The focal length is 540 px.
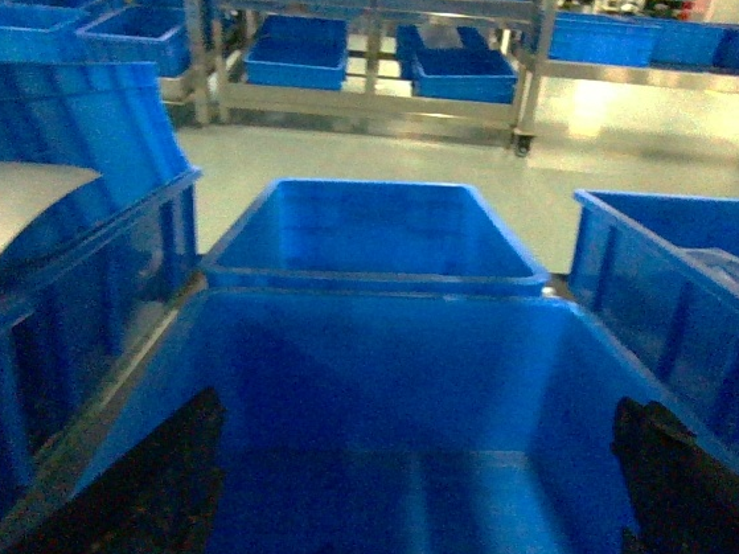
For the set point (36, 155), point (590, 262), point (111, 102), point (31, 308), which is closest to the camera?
point (31, 308)

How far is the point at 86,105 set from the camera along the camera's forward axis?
1.905 feet

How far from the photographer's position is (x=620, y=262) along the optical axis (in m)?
0.719

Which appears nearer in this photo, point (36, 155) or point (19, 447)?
point (19, 447)

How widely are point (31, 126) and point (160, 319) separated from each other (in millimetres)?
308

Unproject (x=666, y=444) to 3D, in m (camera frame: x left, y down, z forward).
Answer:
(-0.047, 0.027, 0.082)

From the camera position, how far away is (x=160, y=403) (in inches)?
12.06

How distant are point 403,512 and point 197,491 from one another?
0.381 metres

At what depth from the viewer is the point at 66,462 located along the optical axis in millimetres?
463

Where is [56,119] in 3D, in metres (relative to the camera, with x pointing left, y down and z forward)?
(0.300, -0.151, 0.519)

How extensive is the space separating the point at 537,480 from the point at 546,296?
0.161 metres

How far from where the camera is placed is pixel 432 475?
46.5 cm

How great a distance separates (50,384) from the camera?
0.469 meters

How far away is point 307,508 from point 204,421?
0.373 metres

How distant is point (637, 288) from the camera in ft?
2.208

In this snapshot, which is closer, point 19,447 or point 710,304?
point 19,447

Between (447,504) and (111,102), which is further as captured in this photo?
(111,102)

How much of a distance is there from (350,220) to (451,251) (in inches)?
6.75

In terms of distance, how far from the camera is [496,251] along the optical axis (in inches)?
25.15

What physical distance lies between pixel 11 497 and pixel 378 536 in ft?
0.946

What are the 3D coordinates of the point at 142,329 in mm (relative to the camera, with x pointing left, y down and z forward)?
(289, 68, 679)

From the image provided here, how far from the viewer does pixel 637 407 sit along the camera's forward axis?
9.5cm

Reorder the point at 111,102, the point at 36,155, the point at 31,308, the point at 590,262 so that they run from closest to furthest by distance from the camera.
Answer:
1. the point at 31,308
2. the point at 36,155
3. the point at 111,102
4. the point at 590,262
